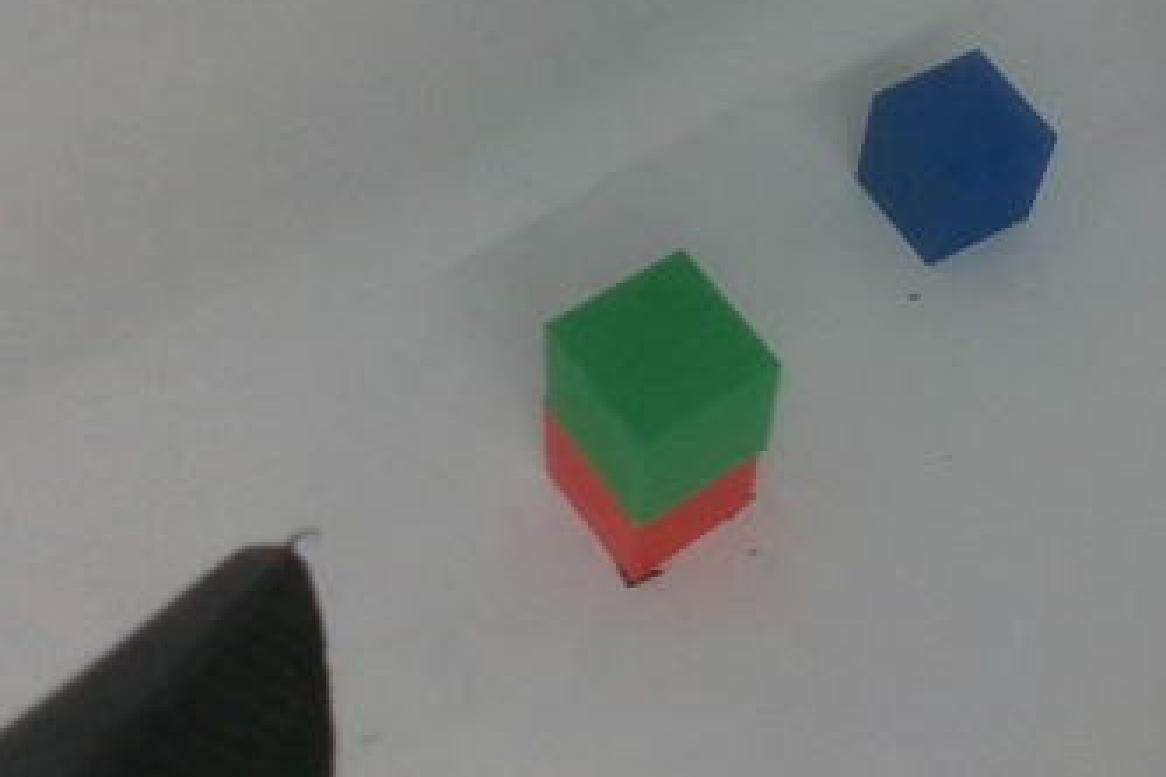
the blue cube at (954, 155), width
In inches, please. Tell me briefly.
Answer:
Probably around 2.6 in.
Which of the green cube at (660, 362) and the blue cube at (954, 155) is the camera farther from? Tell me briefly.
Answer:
The blue cube is further.
